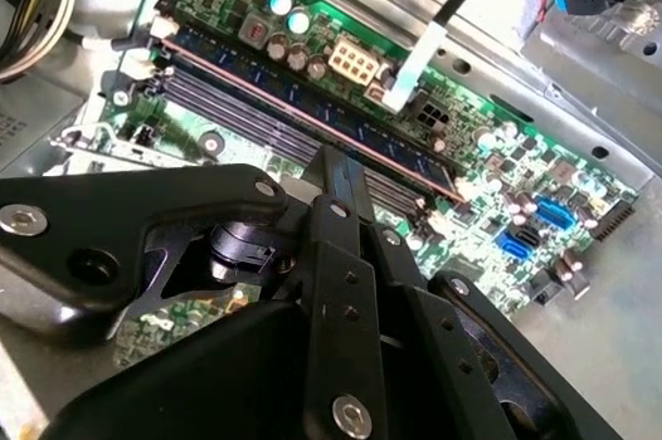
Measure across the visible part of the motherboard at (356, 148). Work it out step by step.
Real size ≈ 24.5 cm
Endpoints: (140, 17), (586, 288)
Size in the image = √((586 − 140)² + (288 − 17)²) = 522 px
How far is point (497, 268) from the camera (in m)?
0.27
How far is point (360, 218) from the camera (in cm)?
12.9
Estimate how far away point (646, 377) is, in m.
0.21
